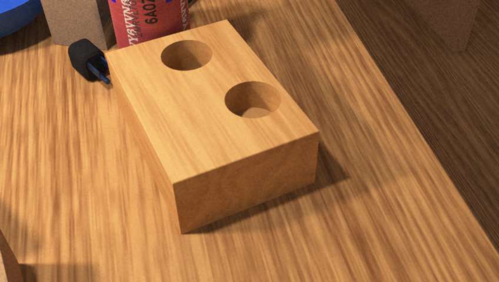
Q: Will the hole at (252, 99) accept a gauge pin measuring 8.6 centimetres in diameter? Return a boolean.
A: False
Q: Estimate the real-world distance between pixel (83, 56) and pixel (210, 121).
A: 16.2 centimetres.
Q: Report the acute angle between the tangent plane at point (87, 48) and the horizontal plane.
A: 1°.
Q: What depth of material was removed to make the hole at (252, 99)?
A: 2.6 centimetres.
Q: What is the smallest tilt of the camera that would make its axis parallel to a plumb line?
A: 45°.
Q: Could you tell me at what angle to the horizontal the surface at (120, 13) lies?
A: 90°.
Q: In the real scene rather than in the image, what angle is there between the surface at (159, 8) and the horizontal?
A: 90°.
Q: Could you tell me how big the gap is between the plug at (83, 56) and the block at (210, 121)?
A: 2.0 centimetres.
